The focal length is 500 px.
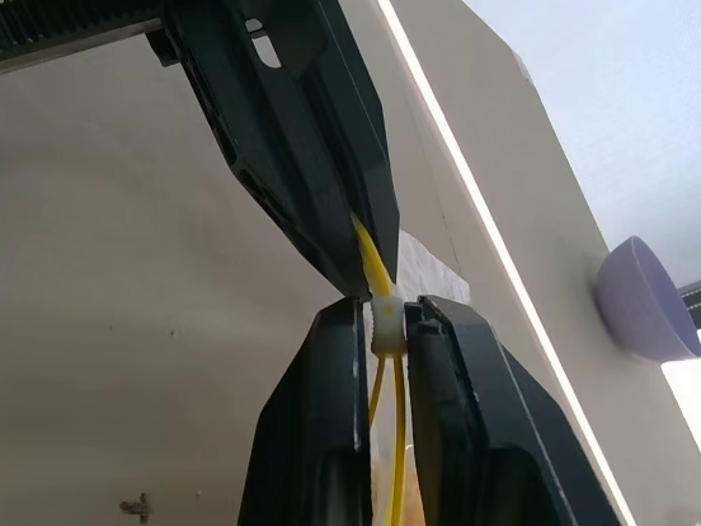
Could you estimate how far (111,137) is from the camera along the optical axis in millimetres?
177

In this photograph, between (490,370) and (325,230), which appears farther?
(325,230)

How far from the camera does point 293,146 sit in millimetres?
103

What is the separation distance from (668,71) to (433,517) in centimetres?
95.1

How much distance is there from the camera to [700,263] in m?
0.74

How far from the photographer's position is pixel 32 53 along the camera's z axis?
109 millimetres

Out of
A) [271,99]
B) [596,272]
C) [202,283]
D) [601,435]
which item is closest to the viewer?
[271,99]

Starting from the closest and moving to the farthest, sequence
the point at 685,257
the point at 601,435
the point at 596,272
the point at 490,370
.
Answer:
1. the point at 490,370
2. the point at 601,435
3. the point at 596,272
4. the point at 685,257

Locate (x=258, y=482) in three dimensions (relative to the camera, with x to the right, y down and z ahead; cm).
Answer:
(-1.1, 2.7, 6.1)

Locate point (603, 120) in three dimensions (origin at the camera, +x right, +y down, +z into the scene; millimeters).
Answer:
(433, -244, 851)

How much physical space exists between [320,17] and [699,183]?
0.85 m

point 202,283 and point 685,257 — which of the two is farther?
point 685,257

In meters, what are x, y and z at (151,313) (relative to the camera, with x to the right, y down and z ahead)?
(-0.064, 0.016, 0.158)

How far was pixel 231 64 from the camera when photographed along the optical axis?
0.339 feet

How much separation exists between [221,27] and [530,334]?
326 mm

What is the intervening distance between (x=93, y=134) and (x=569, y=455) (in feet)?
0.58

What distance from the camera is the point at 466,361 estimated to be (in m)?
0.07

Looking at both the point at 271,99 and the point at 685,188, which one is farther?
the point at 685,188

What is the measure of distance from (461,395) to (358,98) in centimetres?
6.7

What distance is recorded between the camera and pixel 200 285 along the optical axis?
176mm

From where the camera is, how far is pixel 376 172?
0.11m

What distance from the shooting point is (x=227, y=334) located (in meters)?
0.17
